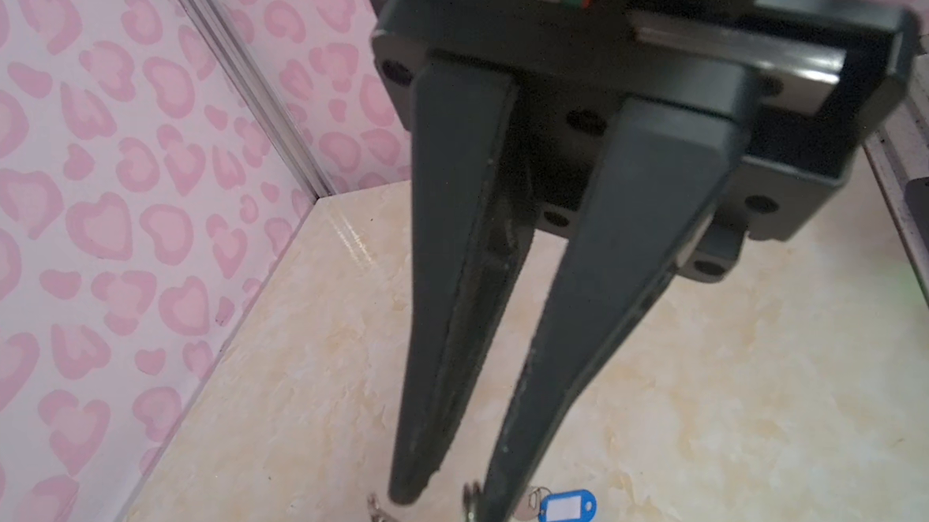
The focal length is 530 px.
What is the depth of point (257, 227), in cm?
79.0
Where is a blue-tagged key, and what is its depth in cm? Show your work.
Pixel: (567, 508)
Edge pixels: (539, 513), (596, 505)
Apparent size = sqrt((596 - 539)^2 + (513 - 505)^2) = 58 px
Actual size ≈ 4.1 cm
Distance = focal length * actual size / apparent size = 530 * 4.1 / 58 = 37.5 cm
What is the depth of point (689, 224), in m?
0.086
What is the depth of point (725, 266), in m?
0.129
